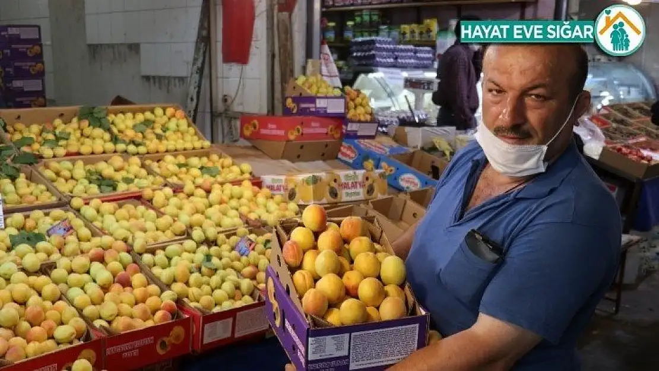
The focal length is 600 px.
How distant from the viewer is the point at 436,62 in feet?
24.5

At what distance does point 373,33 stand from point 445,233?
6.54 meters

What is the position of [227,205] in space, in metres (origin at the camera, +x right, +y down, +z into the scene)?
(-0.60, 0.12, 3.54)

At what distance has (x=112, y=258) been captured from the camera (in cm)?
265

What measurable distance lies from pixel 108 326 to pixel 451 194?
136cm

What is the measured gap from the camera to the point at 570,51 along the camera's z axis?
147 cm

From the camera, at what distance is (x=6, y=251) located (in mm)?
2750

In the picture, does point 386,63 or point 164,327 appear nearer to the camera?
point 164,327

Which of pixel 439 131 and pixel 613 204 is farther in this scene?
pixel 439 131

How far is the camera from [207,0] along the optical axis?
597 cm

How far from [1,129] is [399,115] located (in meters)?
4.41

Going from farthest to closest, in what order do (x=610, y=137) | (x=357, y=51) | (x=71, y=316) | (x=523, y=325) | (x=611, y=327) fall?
(x=357, y=51), (x=610, y=137), (x=611, y=327), (x=71, y=316), (x=523, y=325)

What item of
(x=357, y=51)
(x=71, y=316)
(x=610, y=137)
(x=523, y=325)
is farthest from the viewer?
(x=357, y=51)

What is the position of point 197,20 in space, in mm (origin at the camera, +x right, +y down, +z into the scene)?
(-1356, -1695, 6145)

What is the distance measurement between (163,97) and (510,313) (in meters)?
6.10

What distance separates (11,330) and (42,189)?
4.76ft

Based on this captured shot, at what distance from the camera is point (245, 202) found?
3.61 meters

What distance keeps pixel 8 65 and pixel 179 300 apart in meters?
6.31

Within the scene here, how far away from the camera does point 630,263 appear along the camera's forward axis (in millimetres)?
5883

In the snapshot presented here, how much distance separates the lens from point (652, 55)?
8.50 metres

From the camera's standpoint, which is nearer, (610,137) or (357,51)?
(610,137)

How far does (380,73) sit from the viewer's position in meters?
7.55

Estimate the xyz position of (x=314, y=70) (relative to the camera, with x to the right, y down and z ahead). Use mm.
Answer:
(-141, -1070, 5562)
